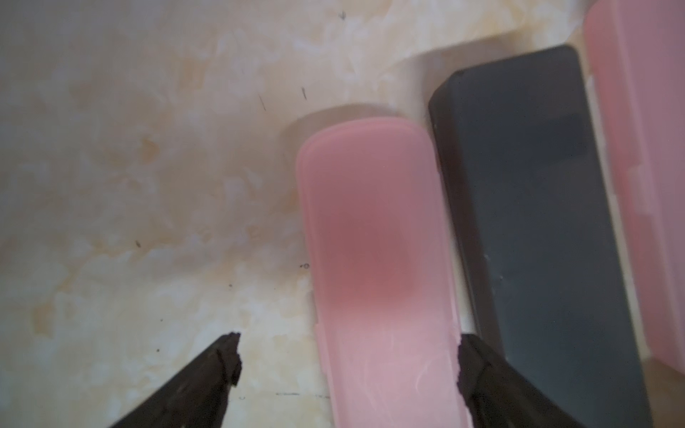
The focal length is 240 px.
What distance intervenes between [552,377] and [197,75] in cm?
24.3

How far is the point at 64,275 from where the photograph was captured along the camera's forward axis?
14.0 cm

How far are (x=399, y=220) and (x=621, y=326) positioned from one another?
0.395 ft

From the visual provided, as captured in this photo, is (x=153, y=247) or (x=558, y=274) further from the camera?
(x=153, y=247)

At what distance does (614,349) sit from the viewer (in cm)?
12.1

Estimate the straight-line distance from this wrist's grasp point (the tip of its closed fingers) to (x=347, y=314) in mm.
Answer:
49

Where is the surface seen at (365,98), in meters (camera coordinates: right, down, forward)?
(0.011, -0.062, 0.140)

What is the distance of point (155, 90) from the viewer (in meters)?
0.138

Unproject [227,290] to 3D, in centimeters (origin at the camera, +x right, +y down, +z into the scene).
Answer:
(-7.0, 4.4, 14.2)

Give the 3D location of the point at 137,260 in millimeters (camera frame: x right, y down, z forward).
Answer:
(-122, 27, 141)

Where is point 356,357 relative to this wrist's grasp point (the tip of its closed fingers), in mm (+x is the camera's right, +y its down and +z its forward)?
(6, 32, 49)

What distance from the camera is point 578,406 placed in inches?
4.78

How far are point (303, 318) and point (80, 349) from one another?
132 millimetres

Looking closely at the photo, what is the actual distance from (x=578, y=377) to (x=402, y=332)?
0.285 feet

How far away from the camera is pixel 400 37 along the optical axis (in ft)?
0.458

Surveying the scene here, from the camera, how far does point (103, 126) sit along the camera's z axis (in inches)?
5.45

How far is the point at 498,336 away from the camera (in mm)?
121

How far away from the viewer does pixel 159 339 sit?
142mm

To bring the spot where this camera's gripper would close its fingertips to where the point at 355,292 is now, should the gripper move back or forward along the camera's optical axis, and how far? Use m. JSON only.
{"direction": "forward", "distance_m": 0.048}

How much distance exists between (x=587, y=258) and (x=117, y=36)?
0.906ft

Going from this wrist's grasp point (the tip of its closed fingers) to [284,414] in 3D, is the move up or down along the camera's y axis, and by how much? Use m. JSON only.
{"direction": "down", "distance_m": 0.064}

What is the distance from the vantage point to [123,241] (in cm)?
14.0

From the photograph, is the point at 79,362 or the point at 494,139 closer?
the point at 494,139

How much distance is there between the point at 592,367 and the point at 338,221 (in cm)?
14.7
